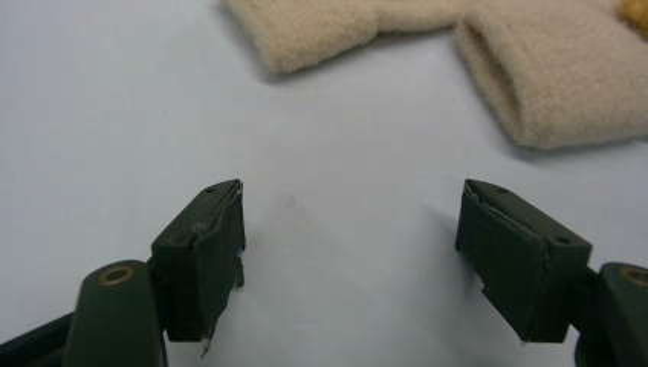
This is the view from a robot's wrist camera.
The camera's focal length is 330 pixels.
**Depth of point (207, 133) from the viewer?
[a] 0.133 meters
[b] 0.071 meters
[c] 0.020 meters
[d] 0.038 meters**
[a]

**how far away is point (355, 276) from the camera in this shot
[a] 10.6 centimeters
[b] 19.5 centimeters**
[a]

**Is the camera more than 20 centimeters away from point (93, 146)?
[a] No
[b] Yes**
[a]

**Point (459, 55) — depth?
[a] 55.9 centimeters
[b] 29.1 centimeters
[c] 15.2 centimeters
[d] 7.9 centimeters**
[c]

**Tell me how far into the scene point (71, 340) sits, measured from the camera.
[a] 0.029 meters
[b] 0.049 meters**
[b]

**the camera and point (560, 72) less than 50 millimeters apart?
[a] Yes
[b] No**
[b]

